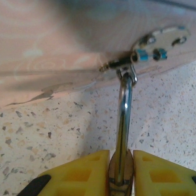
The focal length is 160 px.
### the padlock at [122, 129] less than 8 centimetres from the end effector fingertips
yes

